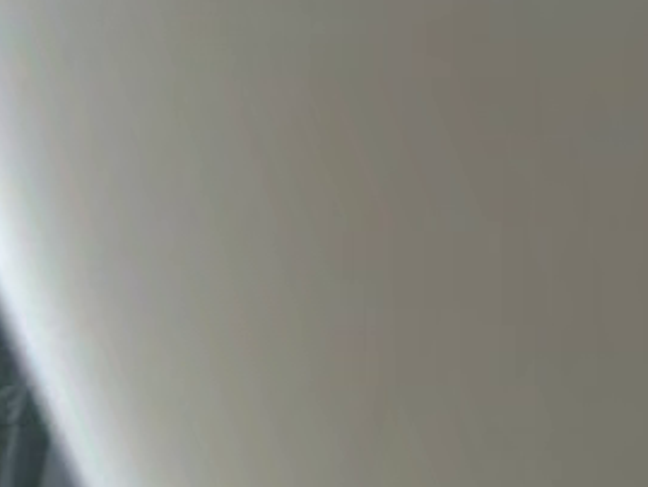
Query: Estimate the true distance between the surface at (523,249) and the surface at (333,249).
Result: Close to 0.4in.
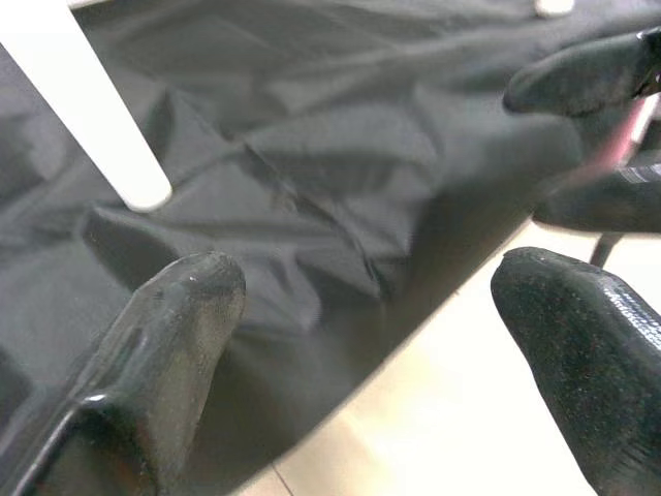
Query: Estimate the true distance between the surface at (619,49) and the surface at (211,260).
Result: Close to 7.1in.
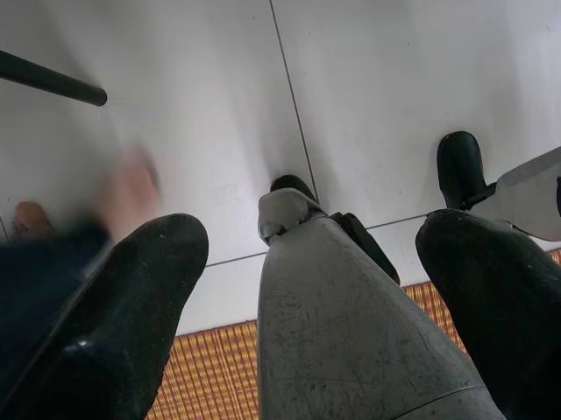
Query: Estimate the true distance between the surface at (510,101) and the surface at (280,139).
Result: Close to 14.9in.
